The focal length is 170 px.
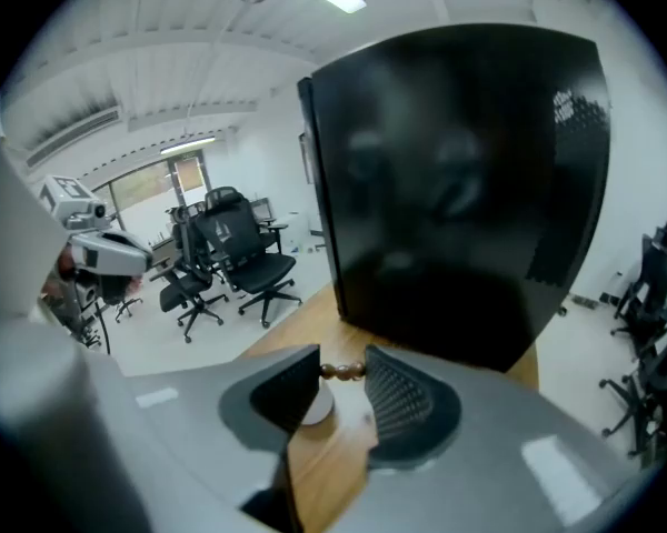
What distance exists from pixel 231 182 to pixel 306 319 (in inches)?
217.51

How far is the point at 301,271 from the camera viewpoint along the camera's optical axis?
213.2cm

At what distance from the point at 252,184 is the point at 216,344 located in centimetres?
416.7

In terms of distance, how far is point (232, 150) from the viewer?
3.85 meters

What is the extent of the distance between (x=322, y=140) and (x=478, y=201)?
212 mm

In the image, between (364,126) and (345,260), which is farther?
(345,260)

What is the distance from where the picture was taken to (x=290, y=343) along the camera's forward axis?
14.37 inches

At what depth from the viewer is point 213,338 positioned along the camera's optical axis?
4.396ft

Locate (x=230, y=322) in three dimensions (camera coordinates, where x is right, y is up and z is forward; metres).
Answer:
(-1.044, -0.562, 1.503)

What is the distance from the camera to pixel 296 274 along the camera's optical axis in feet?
6.83

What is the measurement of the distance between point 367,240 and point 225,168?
5755mm

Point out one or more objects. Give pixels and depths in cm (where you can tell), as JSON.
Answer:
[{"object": "cup", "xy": [316, 410], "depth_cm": 20.9}, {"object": "brown beaded handle", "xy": [344, 371]}]

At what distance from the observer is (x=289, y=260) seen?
1.44 m

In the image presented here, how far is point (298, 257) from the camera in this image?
252.1 cm

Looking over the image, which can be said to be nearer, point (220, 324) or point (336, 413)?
point (336, 413)

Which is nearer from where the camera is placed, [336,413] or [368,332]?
[336,413]

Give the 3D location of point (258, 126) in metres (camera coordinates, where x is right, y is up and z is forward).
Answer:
(-1.663, 3.066, 2.873)

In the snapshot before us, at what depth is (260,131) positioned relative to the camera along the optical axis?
2.91 m
